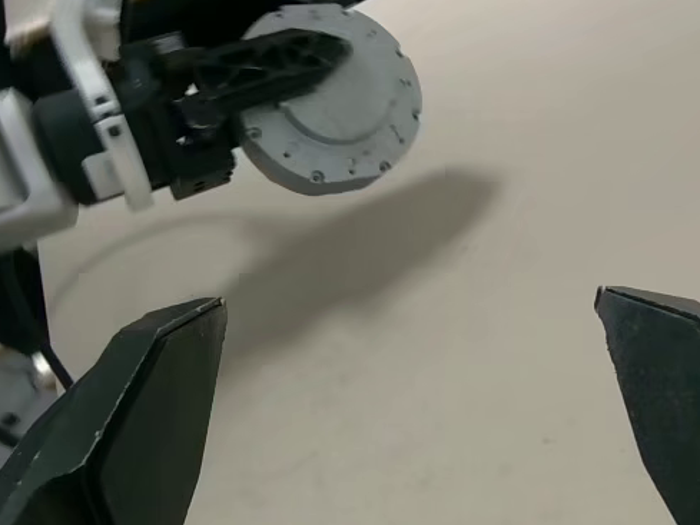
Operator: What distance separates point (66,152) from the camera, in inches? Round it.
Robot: 9 in
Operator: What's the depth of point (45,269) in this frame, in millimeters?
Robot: 395 mm
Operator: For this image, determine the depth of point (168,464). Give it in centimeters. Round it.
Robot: 8 cm
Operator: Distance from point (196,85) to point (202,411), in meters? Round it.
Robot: 0.18 m
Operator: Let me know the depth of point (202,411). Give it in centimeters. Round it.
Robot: 9 cm
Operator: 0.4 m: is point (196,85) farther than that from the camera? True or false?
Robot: False
